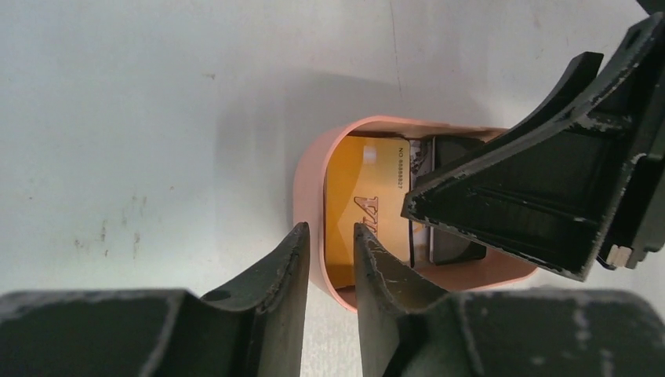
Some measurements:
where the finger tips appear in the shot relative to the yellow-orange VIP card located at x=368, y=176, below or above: below
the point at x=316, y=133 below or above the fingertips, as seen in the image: above
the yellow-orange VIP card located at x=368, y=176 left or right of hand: right
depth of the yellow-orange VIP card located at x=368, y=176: 19.8 centimeters
